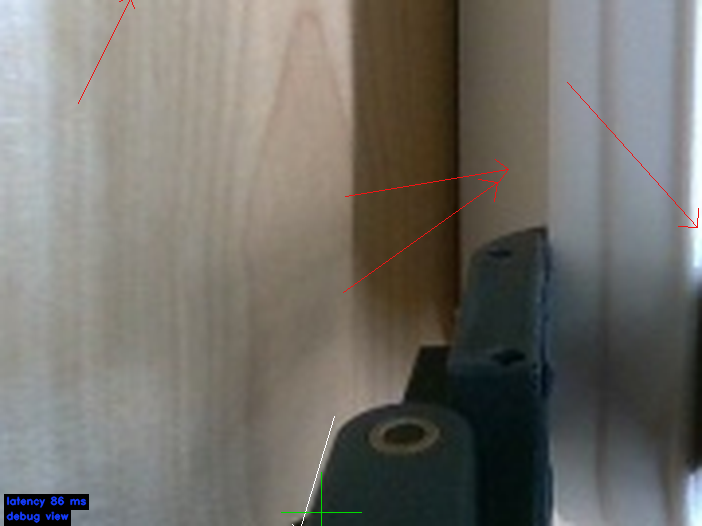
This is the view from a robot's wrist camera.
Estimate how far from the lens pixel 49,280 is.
It's about 9.3 cm away.
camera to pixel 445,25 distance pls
It's roughly 13.9 cm from the lens.
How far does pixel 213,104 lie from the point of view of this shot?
The camera is 10.8 cm from pixel 213,104.
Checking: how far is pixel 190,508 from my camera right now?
Pixel 190,508 sits about 11.0 cm away.
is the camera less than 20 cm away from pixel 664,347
Yes.
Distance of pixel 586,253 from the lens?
Its depth is about 9.2 cm.
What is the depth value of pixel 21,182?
9.1 cm or so.
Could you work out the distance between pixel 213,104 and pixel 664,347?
~6.0 cm
